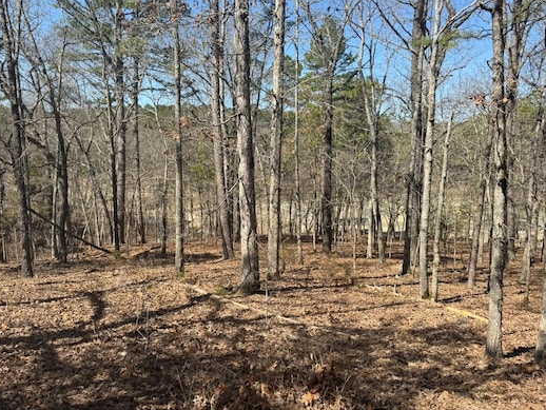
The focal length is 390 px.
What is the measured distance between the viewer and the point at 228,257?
14.3 m

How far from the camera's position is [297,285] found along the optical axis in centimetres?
1012

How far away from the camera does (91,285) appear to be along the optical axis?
31.0 feet

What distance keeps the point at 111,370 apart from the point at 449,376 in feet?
15.2

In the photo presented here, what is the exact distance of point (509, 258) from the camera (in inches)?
727

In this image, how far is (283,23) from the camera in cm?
933

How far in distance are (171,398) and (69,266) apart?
32.5 ft

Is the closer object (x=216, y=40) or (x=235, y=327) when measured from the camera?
(x=235, y=327)

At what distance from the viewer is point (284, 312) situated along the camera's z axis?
25.4 ft

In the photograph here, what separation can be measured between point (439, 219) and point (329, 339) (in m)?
4.81

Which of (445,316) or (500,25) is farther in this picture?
(445,316)

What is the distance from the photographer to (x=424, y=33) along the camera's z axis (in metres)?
12.1

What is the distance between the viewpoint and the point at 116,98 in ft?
53.9

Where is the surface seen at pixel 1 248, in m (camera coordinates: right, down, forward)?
(-13.06, 2.08, 18.32)

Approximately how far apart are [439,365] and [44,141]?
2073cm

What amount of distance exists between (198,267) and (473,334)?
803cm

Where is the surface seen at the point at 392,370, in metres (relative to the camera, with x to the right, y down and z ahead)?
(1.69, 2.34, 5.56)

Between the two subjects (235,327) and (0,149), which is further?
(0,149)

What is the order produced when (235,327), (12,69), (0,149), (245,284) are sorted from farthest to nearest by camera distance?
(0,149) > (12,69) > (245,284) > (235,327)

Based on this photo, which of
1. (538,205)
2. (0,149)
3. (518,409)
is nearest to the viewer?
(518,409)

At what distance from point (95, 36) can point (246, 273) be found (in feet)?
40.2

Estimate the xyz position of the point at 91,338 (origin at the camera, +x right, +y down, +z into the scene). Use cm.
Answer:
(-293, 216, 617)

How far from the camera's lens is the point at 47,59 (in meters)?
15.4
